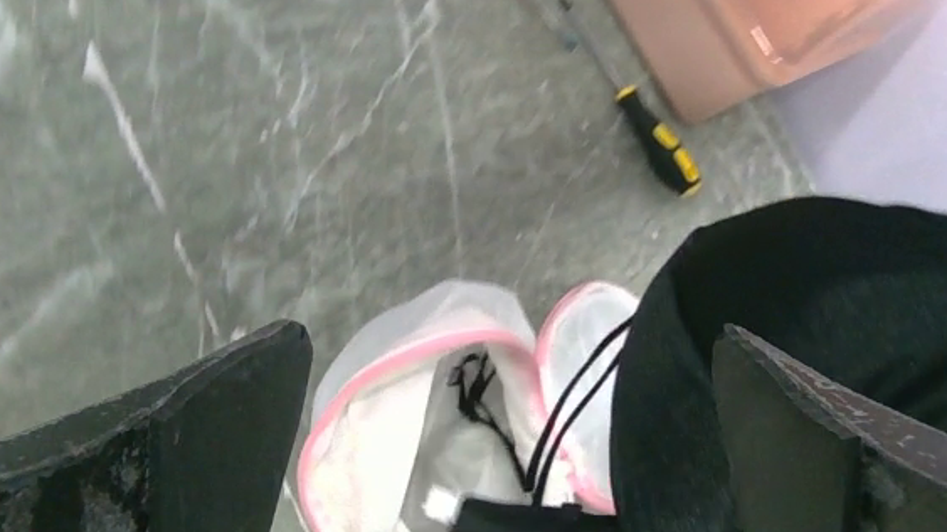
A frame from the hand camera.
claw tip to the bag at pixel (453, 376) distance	24.3 cm
